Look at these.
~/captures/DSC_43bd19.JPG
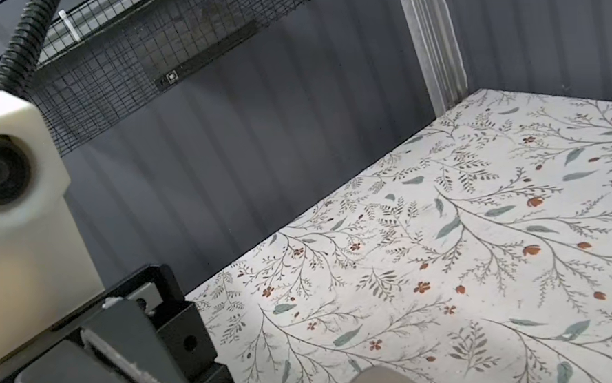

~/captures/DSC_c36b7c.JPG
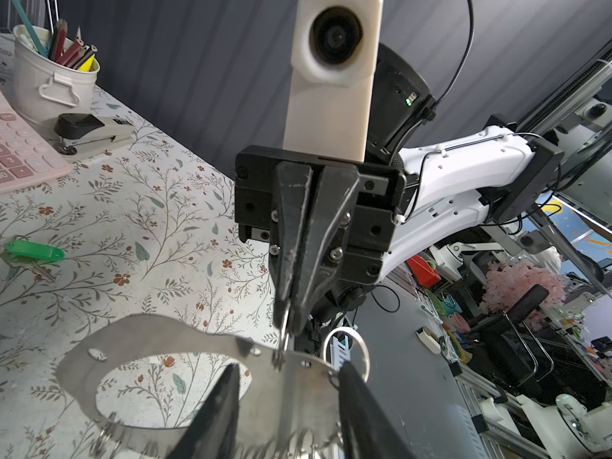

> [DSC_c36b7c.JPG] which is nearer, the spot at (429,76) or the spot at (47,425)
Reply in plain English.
The nearer one is the spot at (47,425).
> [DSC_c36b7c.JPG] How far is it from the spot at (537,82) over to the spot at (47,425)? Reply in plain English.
About 35.8 inches apart.
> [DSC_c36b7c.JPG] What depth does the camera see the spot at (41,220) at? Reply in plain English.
Estimated at 11.6 inches.
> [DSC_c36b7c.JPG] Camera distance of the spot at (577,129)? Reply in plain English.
The spot at (577,129) sits about 24.0 inches away.
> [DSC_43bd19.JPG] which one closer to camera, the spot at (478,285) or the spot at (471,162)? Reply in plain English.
It's the spot at (478,285).
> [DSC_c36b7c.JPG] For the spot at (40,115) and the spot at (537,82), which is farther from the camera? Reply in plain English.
The spot at (537,82) is farther.
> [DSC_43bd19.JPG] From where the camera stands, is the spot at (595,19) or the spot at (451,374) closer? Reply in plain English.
The nearer one is the spot at (451,374).
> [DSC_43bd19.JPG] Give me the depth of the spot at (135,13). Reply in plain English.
Maybe 24.4 inches.
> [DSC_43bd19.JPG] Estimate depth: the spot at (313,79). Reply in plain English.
Around 30.7 inches.
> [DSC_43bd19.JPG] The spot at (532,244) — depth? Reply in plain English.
I'd estimate 18.4 inches.
